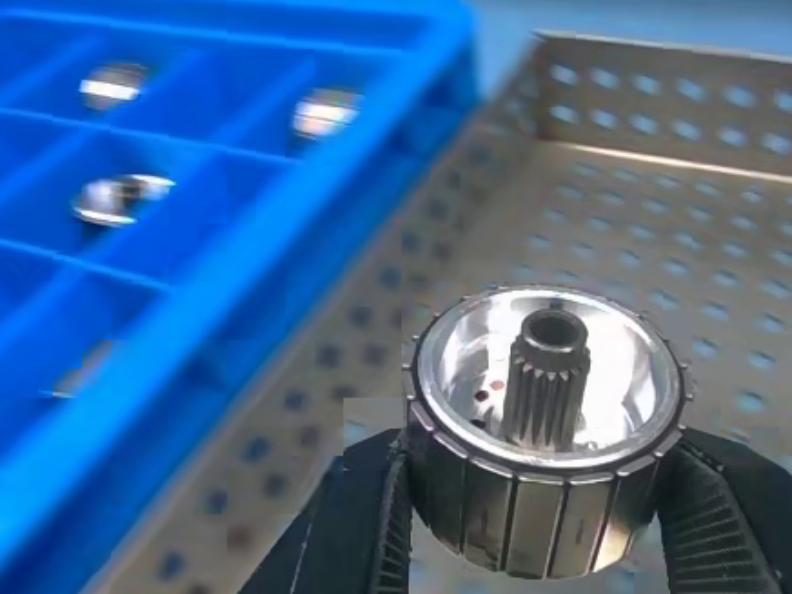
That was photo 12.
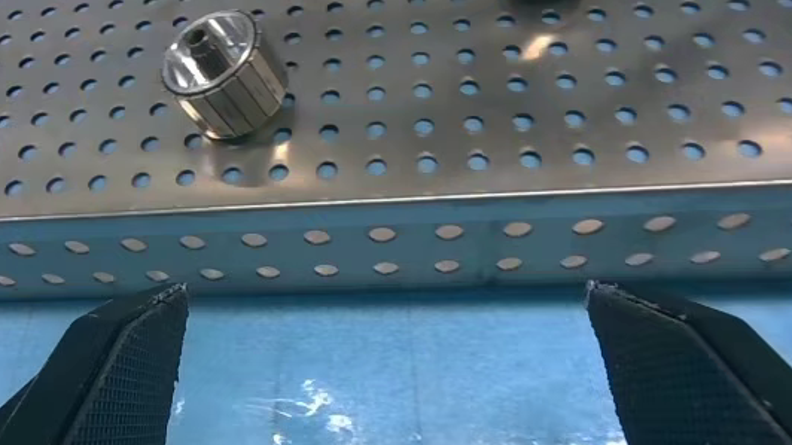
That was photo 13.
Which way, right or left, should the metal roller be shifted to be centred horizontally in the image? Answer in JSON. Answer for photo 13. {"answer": "right"}
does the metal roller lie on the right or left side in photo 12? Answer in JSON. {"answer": "right"}
